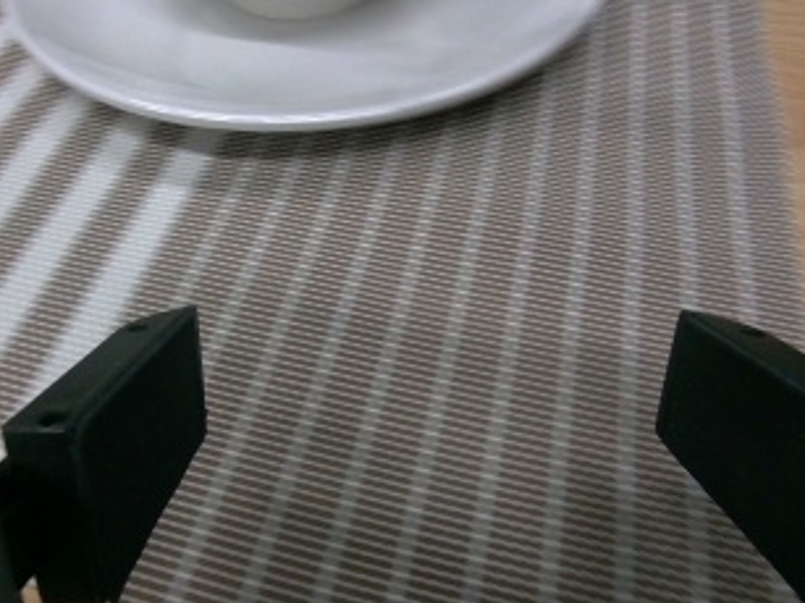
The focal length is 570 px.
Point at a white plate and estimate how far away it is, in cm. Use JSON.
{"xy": [195, 64], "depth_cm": 17.5}
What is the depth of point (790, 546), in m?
0.07
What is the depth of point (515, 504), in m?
0.11
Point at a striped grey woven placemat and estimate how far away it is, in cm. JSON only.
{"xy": [439, 268], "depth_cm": 13.7}
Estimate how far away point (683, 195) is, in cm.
14.6
